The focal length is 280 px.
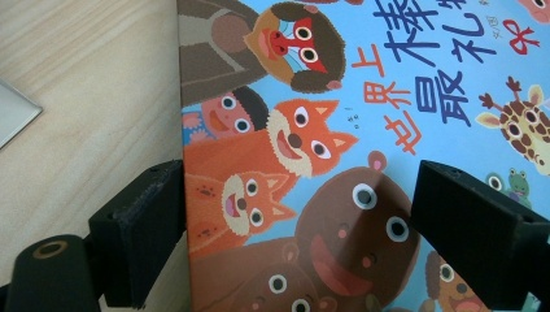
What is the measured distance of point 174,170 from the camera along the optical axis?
0.263 ft

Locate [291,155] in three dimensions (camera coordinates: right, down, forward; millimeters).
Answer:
(5, 0, 90)

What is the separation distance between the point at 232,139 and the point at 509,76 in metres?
0.136

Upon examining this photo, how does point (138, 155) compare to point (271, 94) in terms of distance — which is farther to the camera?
point (138, 155)

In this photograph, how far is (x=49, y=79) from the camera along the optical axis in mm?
123

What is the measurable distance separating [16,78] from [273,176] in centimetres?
12.2

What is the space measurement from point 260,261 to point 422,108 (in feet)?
0.274

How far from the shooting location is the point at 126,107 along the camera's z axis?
12.8cm

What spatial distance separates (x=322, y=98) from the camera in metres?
0.099

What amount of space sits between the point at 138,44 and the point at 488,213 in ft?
0.506

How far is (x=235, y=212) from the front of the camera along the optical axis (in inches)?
3.22

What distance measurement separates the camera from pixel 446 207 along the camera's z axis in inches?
3.09

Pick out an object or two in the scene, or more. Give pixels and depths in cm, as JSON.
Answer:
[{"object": "cover", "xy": [337, 130], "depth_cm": 9.7}]

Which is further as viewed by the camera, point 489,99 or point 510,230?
point 489,99

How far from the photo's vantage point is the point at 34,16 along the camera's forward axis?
0.427 feet

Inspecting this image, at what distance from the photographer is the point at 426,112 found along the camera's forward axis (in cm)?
10.9

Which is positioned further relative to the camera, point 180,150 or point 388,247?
point 180,150

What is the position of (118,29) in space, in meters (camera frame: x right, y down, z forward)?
(-0.077, -0.063, 0.138)
